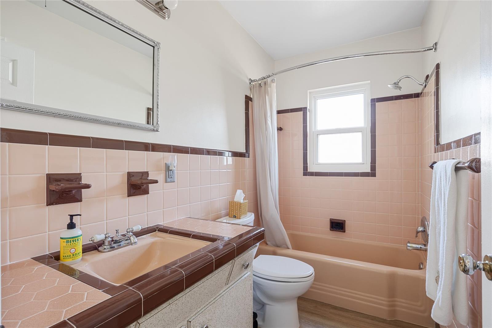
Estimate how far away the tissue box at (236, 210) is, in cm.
199.0
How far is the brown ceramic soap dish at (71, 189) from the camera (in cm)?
100.9
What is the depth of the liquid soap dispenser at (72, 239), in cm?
92.4
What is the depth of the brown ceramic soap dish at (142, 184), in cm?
131.0
